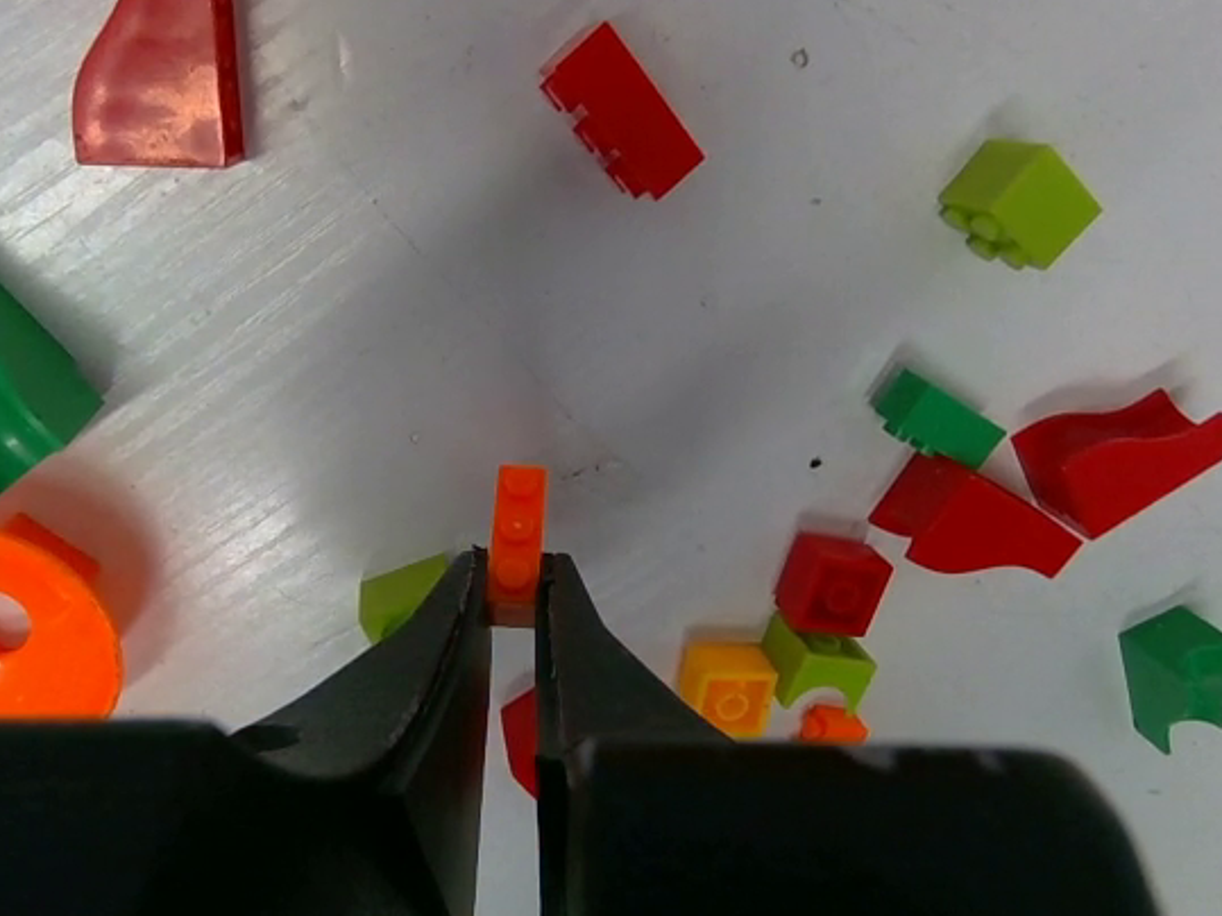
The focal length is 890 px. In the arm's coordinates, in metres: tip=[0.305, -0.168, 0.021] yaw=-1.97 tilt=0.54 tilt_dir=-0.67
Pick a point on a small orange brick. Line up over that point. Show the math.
Small orange brick: at (518, 520)
Spot straight below the gripper: (505, 529)
Offset right in the picture ≈ 0.000 m
Offset up in the picture ≈ 0.013 m
Picture right, in the arm's axes = (cos(yaw), sin(yaw)) = (cos(-1.97), sin(-1.97)) = (-0.389, -0.921)
Picture up, in the arm's axes = (-sin(yaw), cos(yaw)) = (0.921, -0.389)
Move = offset right × picture right + offset up × picture up = 0.000 × (-0.389, -0.921) + 0.013 × (0.921, -0.389) = (0.012, -0.005) m
Target = tip + move = (0.305, -0.168) + (0.012, -0.005) = (0.317, -0.173) m
Distance to move = √(0.012² + (-0.005)²) = 0.013 m
Already lined up (within 0.02 m)? 0.013 < 0.02, so yes
